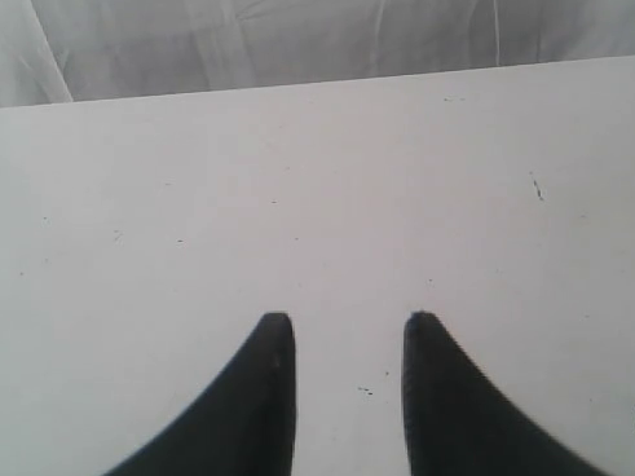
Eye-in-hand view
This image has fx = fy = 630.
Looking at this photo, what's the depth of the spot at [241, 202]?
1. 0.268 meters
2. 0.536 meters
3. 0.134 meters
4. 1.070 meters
2.
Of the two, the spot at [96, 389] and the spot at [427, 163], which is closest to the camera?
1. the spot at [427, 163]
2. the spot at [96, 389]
2.
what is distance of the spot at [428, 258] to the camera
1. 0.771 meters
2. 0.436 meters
2.
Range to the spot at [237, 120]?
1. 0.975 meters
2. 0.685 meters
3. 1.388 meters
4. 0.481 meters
2.
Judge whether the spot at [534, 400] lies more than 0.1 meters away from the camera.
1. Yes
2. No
1.
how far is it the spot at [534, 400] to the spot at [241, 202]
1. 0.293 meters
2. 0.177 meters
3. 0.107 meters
1.
